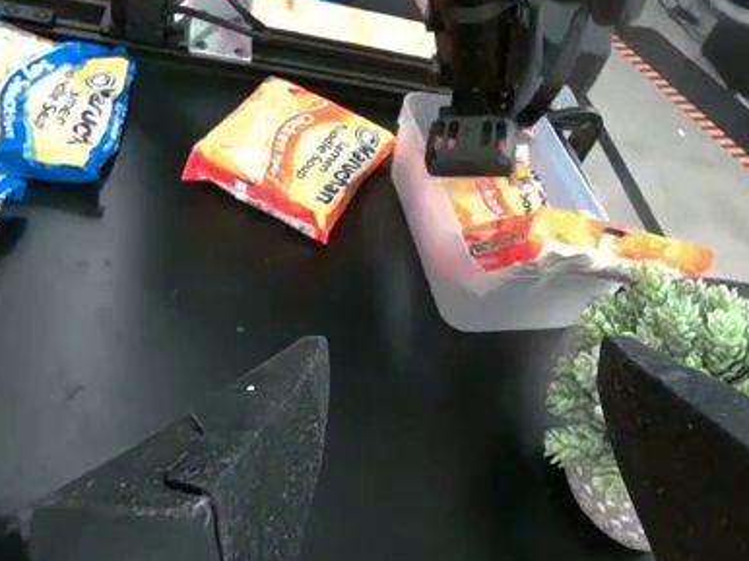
If the aim is to nudge the orange Maruchan packet seen at 292,152 so it ends up further from the plant, should the gripper contact the orange Maruchan packet seen at 292,152 on its left or right side from the camera's perspective?
=> right
In 'the orange Maruchan packet seen at 292,152 is ___ the camera than the plant', which phrase, farther from or closer to, would make the sentence right?
=> farther from
Where would you grab the yellow-and-blue noodle packet seen at 16,103, its right or left side, to pull it in toward the middle of the image?
=> right
If a bug swapped left and right in a detector, which object would it wrongly call the left one, the yellow-and-blue noodle packet seen at 16,103 or the plant?
=> the plant
If you rotated this photo by 180 degrees, would the plant be the higher of the two, compared with the orange Maruchan packet seen at 292,152?
=> yes
